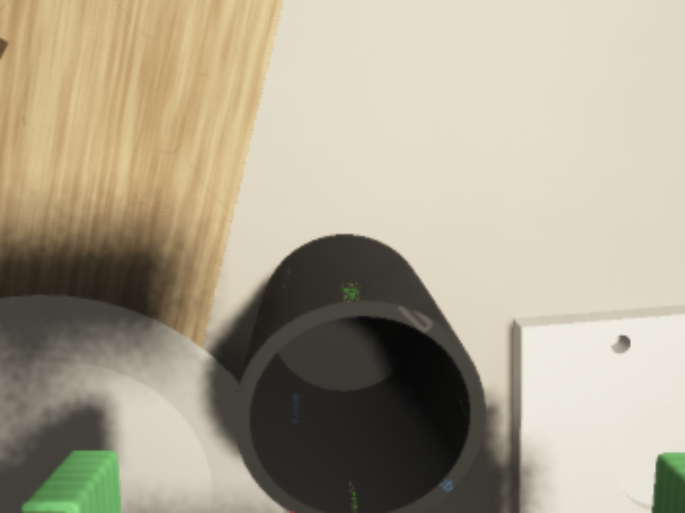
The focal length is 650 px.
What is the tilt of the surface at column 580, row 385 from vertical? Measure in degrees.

90

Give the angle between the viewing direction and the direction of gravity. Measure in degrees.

15

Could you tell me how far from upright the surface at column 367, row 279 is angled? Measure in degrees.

1

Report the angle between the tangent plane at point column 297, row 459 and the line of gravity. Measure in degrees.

0

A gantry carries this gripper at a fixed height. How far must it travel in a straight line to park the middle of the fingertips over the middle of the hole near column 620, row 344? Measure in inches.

4

